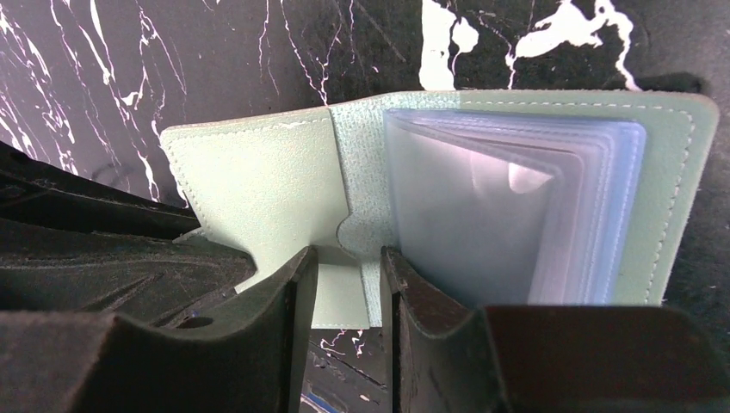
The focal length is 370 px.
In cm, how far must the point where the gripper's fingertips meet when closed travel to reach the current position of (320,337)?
9.9

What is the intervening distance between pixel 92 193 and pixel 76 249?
1.11 inches

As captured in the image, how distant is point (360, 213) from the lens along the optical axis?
0.475 ft

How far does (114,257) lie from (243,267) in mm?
45

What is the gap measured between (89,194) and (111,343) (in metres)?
0.120

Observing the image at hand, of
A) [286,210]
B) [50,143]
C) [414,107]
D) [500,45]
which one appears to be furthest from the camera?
[50,143]

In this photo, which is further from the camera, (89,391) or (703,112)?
(703,112)

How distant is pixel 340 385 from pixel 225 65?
0.674 feet

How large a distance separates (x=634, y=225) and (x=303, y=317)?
0.336ft

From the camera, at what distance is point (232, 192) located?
137 millimetres

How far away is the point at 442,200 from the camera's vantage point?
122mm

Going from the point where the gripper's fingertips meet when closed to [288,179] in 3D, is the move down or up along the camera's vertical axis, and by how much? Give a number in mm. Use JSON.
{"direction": "up", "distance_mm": 29}

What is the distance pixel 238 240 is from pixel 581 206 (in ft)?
0.397

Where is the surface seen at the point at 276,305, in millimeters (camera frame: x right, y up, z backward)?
(-21, -22, -88)

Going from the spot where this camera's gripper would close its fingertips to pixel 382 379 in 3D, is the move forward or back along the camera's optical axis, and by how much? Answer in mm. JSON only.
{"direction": "forward", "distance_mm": 64}

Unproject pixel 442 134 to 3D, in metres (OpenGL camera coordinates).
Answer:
(0.024, 0.023, -0.115)

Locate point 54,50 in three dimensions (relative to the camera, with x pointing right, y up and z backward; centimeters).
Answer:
(-20.2, 10.4, -24.0)

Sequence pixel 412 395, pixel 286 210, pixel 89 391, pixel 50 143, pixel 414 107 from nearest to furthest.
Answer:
pixel 89 391
pixel 412 395
pixel 414 107
pixel 286 210
pixel 50 143

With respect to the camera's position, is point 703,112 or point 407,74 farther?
point 407,74

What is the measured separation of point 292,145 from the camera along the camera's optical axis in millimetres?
128

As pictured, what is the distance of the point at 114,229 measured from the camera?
0.438ft

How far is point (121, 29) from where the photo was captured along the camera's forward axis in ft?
0.620

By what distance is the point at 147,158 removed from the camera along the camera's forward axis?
0.788ft

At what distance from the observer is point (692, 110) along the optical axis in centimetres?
8.4

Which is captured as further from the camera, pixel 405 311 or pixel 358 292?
pixel 358 292

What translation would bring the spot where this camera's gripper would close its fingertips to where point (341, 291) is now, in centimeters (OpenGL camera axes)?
(-0.3, -1.9, -2.1)

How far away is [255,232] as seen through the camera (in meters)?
0.147
